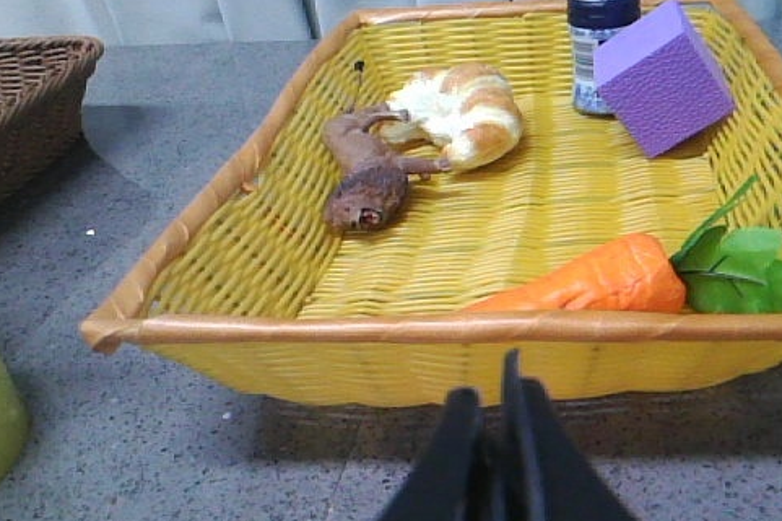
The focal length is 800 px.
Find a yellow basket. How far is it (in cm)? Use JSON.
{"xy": [366, 331], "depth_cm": 27.0}
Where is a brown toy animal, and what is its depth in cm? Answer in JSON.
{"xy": [369, 196], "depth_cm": 43.9}
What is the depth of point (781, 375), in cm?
34.5
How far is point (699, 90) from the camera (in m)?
0.46
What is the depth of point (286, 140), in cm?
45.8
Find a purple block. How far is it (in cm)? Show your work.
Position in the image: (659, 75)
Edges: (626, 28), (694, 132)
Apparent size = √((694 - 626)² + (132 - 28)²) = 124 px
Actual size ≈ 7.7 cm
Depth = focal length · actual size / apparent size = 800 · 7.7 / 124 = 49.7 cm
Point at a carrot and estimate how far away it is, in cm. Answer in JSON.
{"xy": [626, 274], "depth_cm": 32.5}
